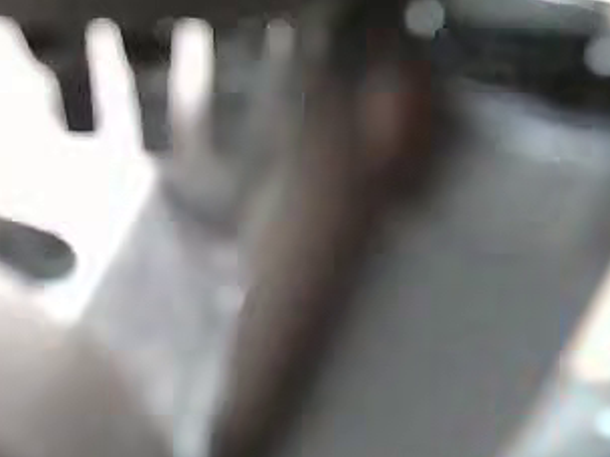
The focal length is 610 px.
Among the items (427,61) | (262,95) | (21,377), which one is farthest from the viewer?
(262,95)

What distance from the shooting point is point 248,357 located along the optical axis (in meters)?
0.071

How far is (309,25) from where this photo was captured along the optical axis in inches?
2.29

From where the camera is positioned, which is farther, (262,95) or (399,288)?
(262,95)

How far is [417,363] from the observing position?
5.9 centimetres

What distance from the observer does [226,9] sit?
2.48 inches

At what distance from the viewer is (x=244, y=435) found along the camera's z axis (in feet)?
0.243

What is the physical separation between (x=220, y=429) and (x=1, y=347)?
0.031 metres

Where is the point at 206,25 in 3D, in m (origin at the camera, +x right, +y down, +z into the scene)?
(-0.012, -0.024, 0.071)

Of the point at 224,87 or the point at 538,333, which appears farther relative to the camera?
the point at 224,87

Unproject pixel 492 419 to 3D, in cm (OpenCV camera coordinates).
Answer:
(1.8, 1.9, 6.6)

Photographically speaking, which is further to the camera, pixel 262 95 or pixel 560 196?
pixel 262 95

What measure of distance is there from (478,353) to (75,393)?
45 millimetres

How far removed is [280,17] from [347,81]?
1.9 cm

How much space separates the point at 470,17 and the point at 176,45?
99mm

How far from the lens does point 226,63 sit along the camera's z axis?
0.123m

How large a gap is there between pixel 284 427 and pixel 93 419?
22 millimetres

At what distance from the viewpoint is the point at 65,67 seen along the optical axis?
4.99 inches

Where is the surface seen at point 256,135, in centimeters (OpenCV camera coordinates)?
(-1.2, -2.2, 14.4)

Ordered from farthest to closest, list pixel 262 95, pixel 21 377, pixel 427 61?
pixel 262 95 → pixel 21 377 → pixel 427 61

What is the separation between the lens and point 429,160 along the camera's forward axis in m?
0.044

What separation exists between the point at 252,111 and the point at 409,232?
0.092 meters

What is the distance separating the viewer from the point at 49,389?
0.217 feet
